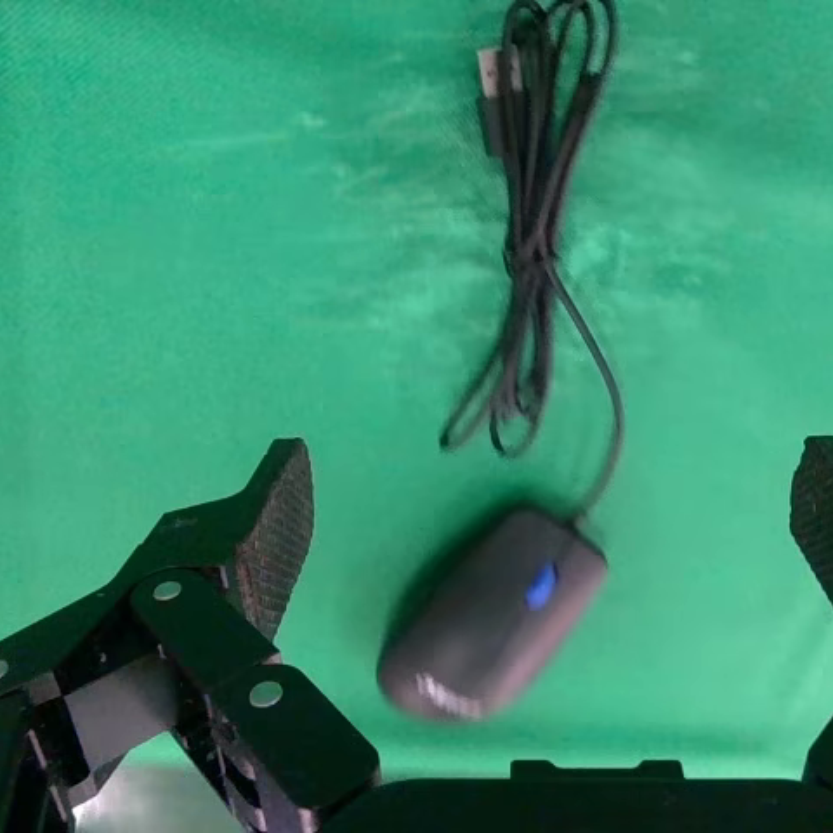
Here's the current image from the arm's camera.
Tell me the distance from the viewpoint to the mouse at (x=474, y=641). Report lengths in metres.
0.268 m
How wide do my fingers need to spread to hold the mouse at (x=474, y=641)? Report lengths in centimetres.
5.1 cm
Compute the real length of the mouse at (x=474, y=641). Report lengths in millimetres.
93 mm
